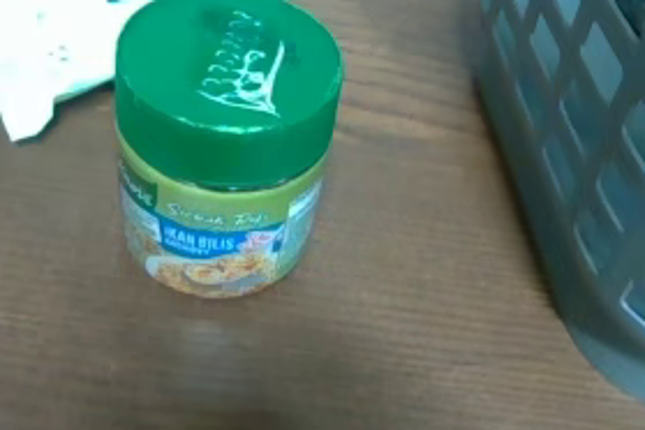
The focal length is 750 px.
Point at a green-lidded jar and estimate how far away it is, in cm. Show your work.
Location: (227, 56)
Edge pixels: (121, 143), (329, 143)
Span in pixels = 329 - 121 = 208 px
True span: about 6.0 cm
Depth = focal length * true span / span in pixels = 750 * 6.0 / 208 = 21.6 cm
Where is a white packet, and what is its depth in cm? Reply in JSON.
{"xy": [47, 10], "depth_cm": 28.8}
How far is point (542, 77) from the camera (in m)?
0.272
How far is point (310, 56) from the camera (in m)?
0.221
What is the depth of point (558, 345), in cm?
26.7
